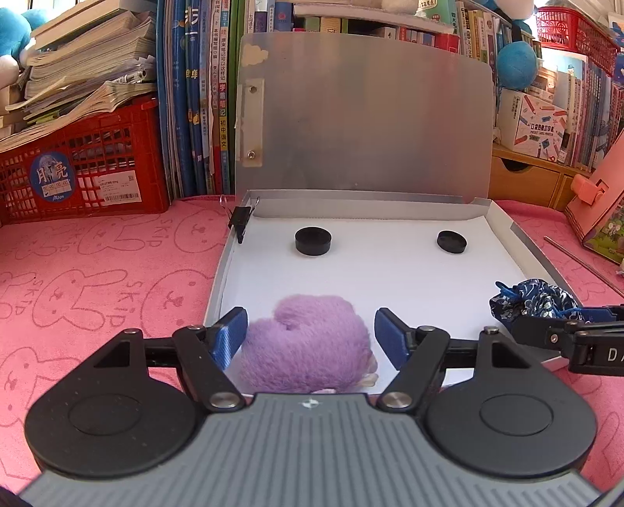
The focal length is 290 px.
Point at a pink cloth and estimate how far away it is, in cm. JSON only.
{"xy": [77, 282], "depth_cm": 21.1}
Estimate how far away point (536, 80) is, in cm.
29.9
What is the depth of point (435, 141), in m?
0.308
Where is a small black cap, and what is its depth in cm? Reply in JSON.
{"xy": [311, 240], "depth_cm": 26.5}
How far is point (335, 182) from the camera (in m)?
0.318
